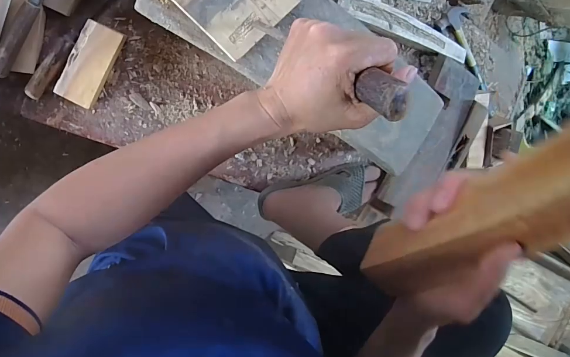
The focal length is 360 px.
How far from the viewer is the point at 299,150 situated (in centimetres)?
64.3

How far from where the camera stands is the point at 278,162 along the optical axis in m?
0.64

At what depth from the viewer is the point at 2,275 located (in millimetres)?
157

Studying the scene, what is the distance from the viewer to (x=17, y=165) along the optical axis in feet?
3.37

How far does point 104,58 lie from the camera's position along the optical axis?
45.2 cm

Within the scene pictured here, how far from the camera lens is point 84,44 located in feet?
1.44

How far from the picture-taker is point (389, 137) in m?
0.52

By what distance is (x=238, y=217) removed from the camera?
1325 millimetres

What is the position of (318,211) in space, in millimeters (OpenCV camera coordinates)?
(54, 53, 572)

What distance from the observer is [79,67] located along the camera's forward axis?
44.7cm

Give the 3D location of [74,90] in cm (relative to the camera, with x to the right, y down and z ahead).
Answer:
(-31.0, -13.3, 46.0)

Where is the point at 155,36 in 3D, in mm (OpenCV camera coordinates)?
(-192, -222, 501)
